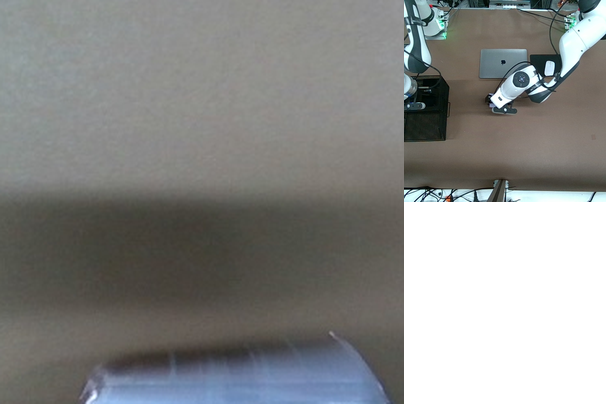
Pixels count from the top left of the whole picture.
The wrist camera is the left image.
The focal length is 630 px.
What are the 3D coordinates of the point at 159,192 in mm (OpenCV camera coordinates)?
(-11, -2, 169)

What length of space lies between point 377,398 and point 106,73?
10.4cm

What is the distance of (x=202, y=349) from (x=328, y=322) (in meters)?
0.038

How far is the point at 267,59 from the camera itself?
171 mm

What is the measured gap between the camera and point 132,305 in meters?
0.170

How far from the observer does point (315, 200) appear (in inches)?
7.02

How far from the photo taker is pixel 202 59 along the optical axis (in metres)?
0.167

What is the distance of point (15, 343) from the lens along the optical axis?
6.50 inches

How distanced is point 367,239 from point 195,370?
2.52 inches

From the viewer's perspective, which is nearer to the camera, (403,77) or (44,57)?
(44,57)

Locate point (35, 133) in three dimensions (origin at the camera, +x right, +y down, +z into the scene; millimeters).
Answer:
(-40, -16, 161)

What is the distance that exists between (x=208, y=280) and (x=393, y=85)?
7.8 cm

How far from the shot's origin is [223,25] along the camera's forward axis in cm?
16.7

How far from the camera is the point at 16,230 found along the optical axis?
0.534ft

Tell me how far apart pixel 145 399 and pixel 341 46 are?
107 mm

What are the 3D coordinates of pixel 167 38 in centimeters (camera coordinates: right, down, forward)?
(-0.8, -4.2, 16.5)

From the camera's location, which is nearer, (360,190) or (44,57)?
(44,57)

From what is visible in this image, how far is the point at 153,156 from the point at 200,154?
0.012 metres

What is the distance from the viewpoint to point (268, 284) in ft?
0.581

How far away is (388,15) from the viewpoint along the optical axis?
177 mm
